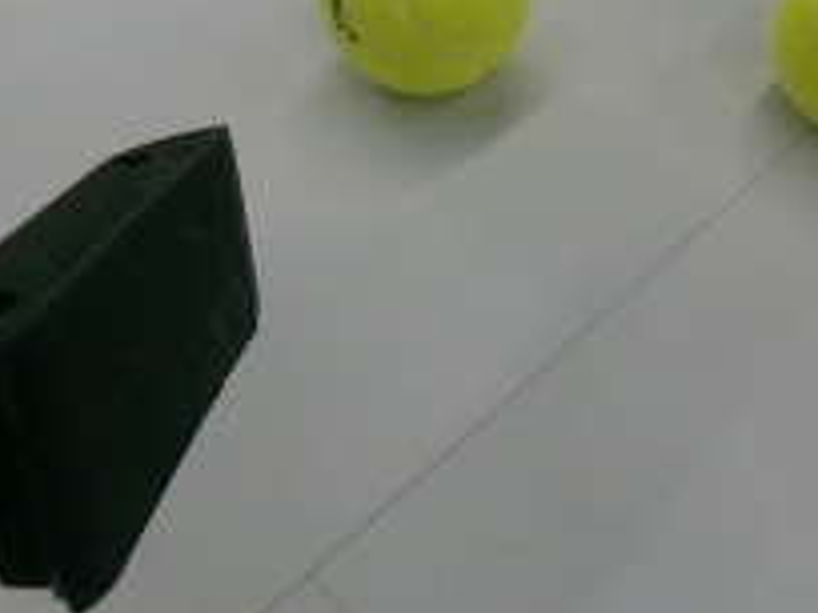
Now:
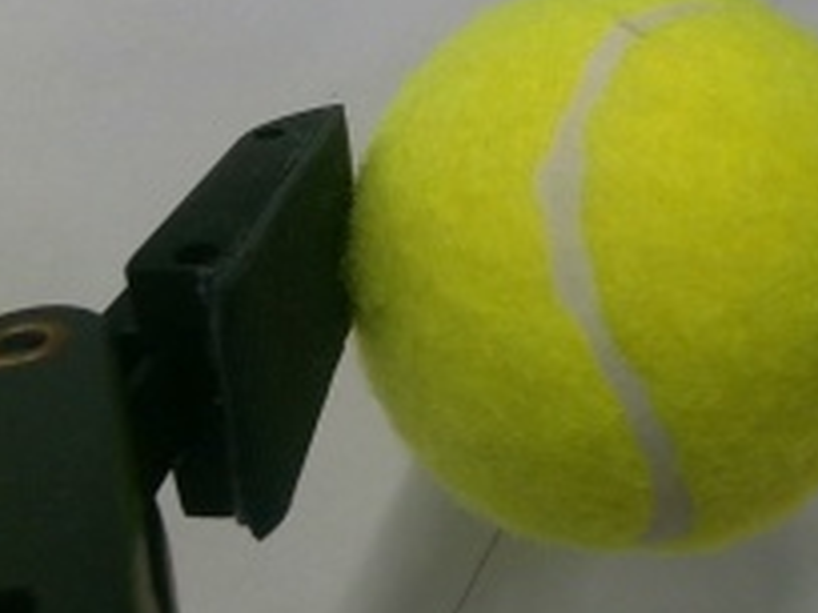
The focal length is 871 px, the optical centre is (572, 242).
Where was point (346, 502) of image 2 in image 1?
[707, 132]
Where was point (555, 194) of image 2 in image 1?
out of view
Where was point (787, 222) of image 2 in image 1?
out of view
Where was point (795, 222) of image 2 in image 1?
out of view
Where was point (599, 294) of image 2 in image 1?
out of view
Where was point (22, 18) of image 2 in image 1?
out of view
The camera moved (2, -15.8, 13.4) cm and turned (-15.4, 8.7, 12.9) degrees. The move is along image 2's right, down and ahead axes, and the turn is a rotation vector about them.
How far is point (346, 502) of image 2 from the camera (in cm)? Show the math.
In image 1: (707, 132)
Lens distortion: small
With the camera's turn undone = (707, 132) rotated by (15.4, -8.7, -12.9) degrees = (522, -131)
Disparity in y = -131 - 502 = -633 px
Pixels from centre = -131 - 242 = -373 px
Depth = (focal length * move down - pixels from centre * move ahead) / disparity = (871 * (-15.8) - (-373) * 13.4) / (-633) = (-13761.8 - (-4998.2)) / (-633) = -8763.6 / (-633) = 13.8 cm
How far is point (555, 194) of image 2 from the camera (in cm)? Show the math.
In image 1: out of view, so can't triangulate
Estimated depth ≈ 8.8 cm
